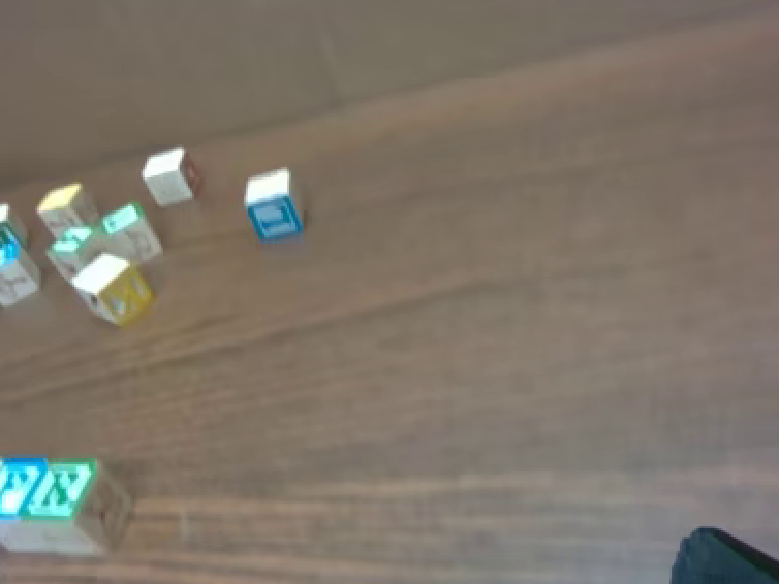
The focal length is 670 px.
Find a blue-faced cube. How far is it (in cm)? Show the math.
Position in the image: (271, 201)
Edges: (265, 173), (281, 237)
Apparent size = sqrt((281 - 265)^2 + (237 - 173)^2) = 66 px
Actual size: about 4.3 cm
Distance = focal length * actual size / apparent size = 670 * 4.3 / 66 = 43.7 cm
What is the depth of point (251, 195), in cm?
43.3
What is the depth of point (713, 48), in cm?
45.2
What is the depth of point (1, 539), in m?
0.306
